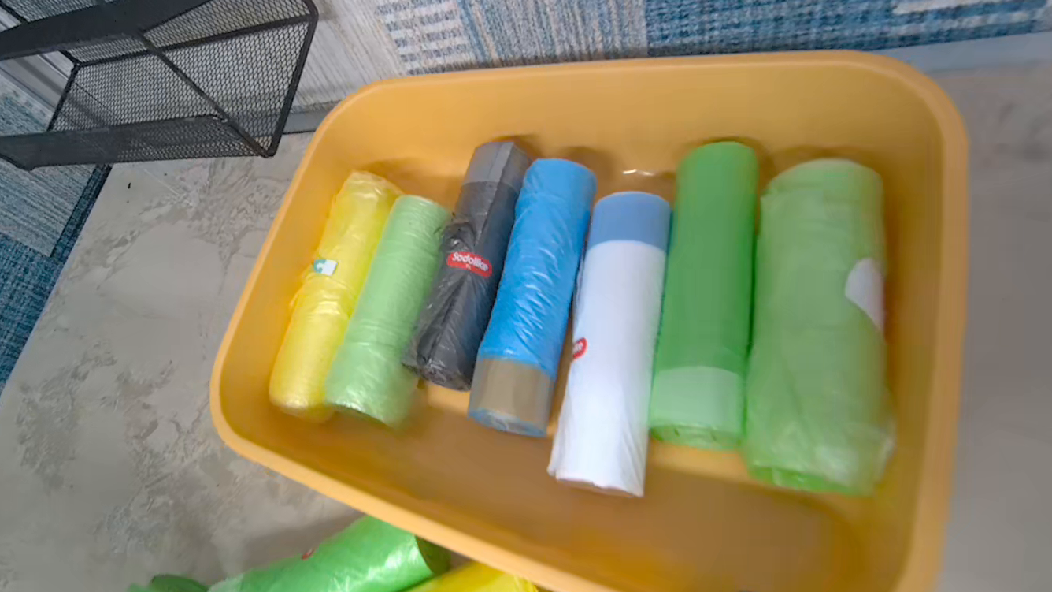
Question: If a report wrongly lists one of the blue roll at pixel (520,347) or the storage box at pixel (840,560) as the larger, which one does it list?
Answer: the blue roll

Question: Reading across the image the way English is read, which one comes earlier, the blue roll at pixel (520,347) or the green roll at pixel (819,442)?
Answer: the blue roll

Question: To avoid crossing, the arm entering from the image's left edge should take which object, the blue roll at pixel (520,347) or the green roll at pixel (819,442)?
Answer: the blue roll

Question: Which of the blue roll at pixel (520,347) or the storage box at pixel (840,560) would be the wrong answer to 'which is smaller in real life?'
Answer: the storage box

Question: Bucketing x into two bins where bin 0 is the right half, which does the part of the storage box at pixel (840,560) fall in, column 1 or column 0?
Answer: column 0

